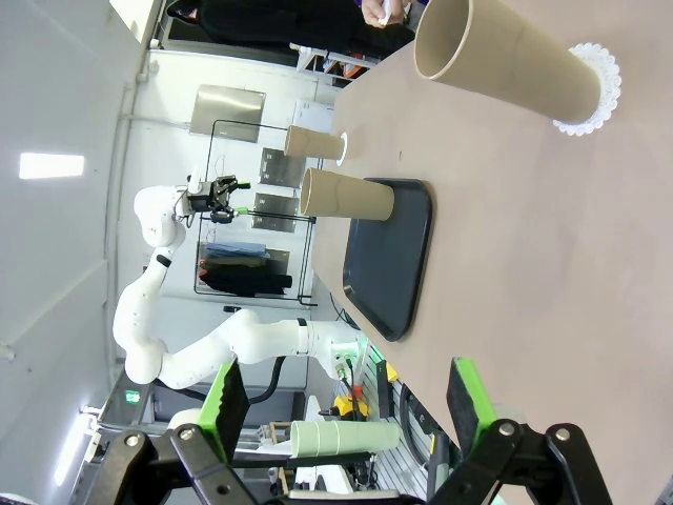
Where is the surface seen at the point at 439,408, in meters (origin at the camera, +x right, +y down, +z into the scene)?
(0.129, 0.195, 0.473)

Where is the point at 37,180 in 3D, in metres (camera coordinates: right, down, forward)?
(-2.131, -0.572, 2.019)

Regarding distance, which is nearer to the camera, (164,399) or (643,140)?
(643,140)

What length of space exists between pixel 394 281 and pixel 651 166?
461 mm

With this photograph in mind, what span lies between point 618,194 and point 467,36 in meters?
0.17

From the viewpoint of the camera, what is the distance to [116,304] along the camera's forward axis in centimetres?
408.7

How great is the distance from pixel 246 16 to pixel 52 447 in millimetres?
3581

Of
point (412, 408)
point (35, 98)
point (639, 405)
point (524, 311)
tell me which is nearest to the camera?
point (639, 405)

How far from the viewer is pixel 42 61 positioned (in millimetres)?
1656

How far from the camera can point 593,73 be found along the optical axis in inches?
10.24

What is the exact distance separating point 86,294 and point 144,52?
2.83m

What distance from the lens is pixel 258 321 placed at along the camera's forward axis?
106.0 centimetres

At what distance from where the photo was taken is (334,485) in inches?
41.57

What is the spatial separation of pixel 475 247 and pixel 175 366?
0.91 meters

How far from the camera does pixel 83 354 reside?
3.18 m

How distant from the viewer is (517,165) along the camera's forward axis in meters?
0.37

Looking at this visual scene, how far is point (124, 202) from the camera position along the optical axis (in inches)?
152.47

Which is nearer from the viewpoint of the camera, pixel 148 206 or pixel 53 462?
pixel 148 206

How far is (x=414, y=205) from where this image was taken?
1.947 ft

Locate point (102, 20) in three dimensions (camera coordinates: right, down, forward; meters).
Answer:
(-2.018, -2.036, 2.289)

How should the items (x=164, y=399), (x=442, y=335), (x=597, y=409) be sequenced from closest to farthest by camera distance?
(x=597, y=409) → (x=442, y=335) → (x=164, y=399)

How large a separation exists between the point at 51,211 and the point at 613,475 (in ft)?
10.75

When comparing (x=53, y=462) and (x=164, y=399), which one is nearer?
(x=53, y=462)
